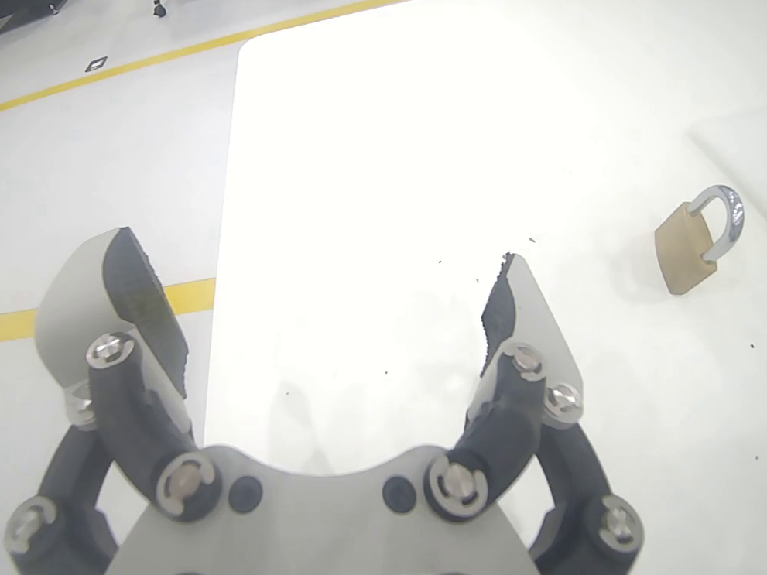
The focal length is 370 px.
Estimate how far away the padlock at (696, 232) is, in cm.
20.5
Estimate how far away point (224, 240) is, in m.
0.302
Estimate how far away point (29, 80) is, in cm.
253.3
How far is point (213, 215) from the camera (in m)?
1.396
